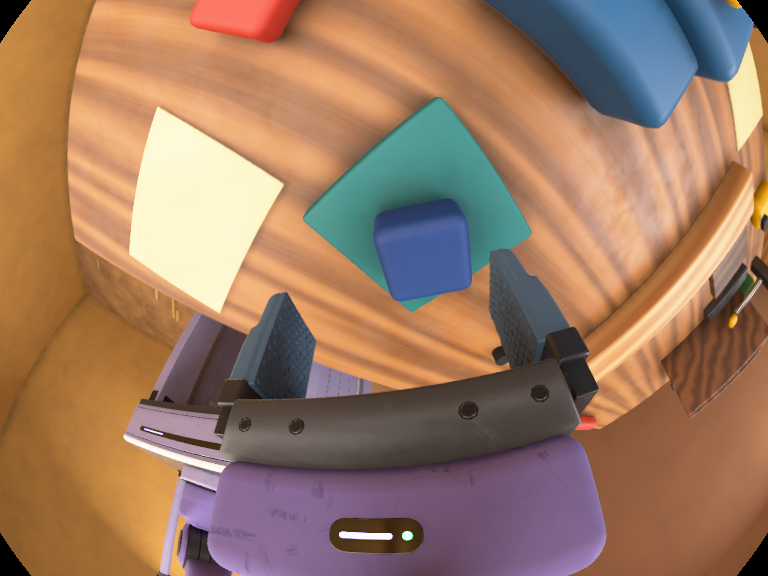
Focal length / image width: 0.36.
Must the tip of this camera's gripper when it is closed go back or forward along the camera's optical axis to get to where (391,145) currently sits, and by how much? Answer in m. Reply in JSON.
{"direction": "forward", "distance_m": 0.027}

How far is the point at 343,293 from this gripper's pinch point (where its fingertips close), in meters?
0.136

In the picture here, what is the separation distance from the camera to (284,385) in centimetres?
10.6

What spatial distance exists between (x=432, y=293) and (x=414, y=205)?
0.061 m

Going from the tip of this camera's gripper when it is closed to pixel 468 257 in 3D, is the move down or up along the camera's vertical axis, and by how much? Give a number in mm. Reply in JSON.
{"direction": "up", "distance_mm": 26}

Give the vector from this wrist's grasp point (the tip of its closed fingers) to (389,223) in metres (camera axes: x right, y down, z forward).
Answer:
(-0.001, -0.046, 0.033)

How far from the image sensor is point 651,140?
14.1cm

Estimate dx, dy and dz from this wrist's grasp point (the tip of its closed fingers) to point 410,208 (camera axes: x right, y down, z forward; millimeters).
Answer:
(13, -59, 43)

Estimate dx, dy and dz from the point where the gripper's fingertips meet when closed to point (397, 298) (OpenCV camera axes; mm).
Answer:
(5, 1, 59)

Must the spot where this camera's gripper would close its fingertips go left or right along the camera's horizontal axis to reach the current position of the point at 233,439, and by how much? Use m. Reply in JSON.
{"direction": "left", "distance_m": 0.047}

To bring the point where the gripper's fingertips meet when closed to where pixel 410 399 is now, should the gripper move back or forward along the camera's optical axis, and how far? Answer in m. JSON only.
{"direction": "back", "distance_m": 0.069}

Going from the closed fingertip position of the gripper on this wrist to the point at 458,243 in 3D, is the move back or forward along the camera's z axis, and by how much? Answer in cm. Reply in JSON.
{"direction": "forward", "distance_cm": 3.0}

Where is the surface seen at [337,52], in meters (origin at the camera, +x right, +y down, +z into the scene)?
(-0.030, -0.153, 0.130)

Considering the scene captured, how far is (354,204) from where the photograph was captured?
185 mm

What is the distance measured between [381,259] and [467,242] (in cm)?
5.5

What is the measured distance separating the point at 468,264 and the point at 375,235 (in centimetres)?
6.3

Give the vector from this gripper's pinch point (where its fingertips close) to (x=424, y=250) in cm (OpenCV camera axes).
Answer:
(2.1, -2.9, 3.3)

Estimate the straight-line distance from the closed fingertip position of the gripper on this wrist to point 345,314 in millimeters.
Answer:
154

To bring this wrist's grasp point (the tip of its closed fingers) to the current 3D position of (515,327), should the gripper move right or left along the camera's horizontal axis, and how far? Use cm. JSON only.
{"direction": "right", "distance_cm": 4.4}

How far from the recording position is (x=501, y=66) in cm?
13.2
